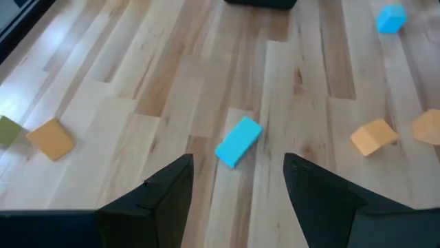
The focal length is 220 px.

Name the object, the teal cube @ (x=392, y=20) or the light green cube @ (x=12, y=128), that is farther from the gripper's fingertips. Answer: The teal cube.
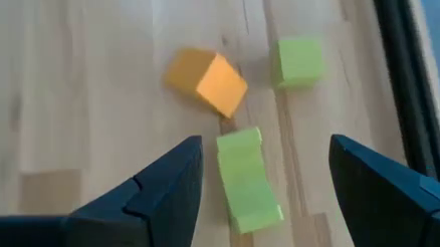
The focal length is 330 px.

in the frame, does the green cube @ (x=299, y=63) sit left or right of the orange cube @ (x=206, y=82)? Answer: Right.
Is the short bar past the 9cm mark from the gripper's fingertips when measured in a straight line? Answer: Yes.
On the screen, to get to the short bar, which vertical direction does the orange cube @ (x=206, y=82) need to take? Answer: Down.
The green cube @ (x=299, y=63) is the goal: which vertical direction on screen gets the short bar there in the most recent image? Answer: Up.
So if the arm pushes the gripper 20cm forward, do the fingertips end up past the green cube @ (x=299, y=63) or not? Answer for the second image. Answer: Yes.
